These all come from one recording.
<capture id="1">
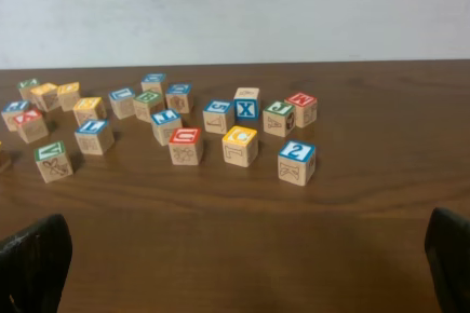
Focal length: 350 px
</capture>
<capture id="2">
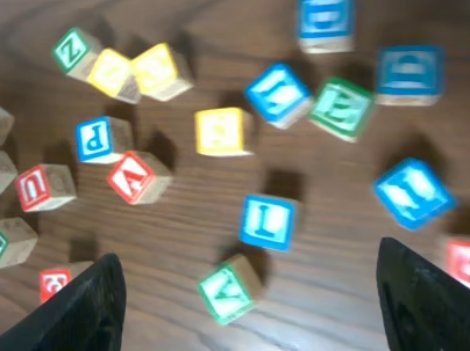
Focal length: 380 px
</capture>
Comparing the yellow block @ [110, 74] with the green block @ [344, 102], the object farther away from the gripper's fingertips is the yellow block.
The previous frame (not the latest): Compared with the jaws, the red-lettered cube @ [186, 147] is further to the left in the image.
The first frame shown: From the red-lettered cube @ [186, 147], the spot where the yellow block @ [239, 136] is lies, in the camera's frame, 2.2 inches right, 0.5 inches up and 0.0 inches back.
